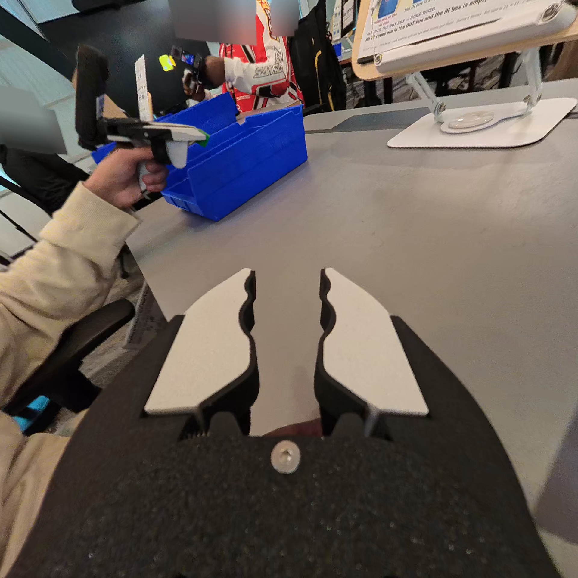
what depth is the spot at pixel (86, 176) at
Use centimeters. Around 186 centimeters
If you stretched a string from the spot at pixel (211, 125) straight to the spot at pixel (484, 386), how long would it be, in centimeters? Around 119 centimeters
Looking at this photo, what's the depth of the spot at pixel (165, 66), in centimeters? Around 304 centimeters
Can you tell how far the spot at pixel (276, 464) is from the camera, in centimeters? Around 5 centimeters
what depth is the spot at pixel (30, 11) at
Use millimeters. Around 3073 millimeters
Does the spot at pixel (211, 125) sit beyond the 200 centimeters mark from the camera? No
